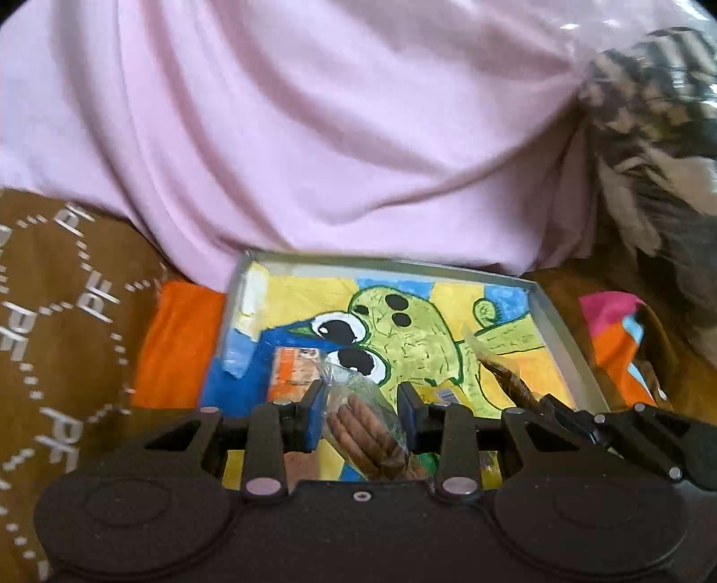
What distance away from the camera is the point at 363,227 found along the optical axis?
0.334 metres

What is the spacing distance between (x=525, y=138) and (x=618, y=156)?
0.122 meters

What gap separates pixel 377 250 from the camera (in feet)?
1.118

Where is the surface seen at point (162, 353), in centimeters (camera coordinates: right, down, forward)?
(-15.8, 3.5, 23.1)

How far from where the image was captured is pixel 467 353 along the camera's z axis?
1.050ft

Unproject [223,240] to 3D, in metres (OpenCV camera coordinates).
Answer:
(-0.132, -0.065, 0.295)

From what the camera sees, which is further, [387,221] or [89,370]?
[387,221]

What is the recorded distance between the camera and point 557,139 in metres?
0.394

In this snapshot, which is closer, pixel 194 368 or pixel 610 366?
pixel 194 368

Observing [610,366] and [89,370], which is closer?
[89,370]

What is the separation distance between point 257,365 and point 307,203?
6.12 inches

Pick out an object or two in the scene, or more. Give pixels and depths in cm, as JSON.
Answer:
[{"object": "orange-labelled packet", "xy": [291, 367], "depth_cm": 23.0}, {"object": "shallow grey tray", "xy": [562, 331], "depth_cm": 33.5}]

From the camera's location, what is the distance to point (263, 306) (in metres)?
0.305

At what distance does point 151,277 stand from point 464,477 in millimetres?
264

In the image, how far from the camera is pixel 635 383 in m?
0.285

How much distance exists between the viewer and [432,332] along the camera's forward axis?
33.1cm

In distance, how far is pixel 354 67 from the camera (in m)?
0.266

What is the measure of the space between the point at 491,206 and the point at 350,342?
0.263 metres
